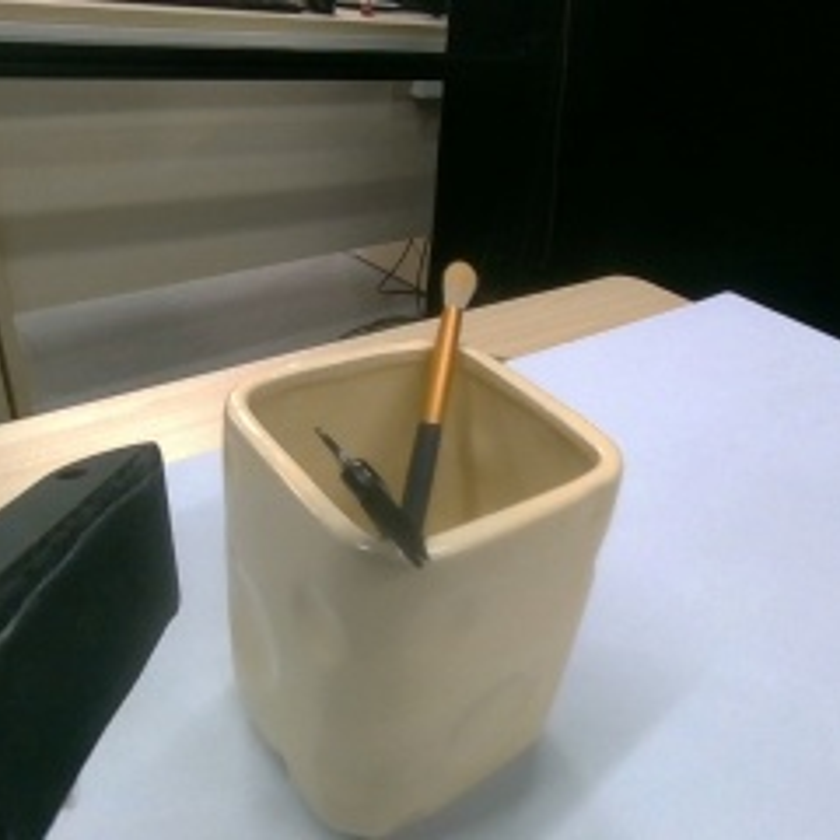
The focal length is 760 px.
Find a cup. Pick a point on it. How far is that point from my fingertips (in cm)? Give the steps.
Where the fingertips would meet: pixel (520, 469), depth ≈ 11.4 cm
Cup: pixel (400, 656), depth ≈ 16.4 cm
Forward = object depth − fingertip depth = 16.4 − 11.4 = 5.0 cm
Right of the fingertips ≈ -2.2 cm
Down from the fingertips ≈ 4.4 cm
Straight-line distance = √(forward² + right² + down²) = √(5.0² + (-2.2)² + 4.4²) = 7.0 cm
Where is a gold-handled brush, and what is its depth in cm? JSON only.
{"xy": [456, 271], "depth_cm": 22.7}
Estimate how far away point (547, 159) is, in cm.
142.1
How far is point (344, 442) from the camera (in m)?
0.228
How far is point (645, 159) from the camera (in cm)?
126.4
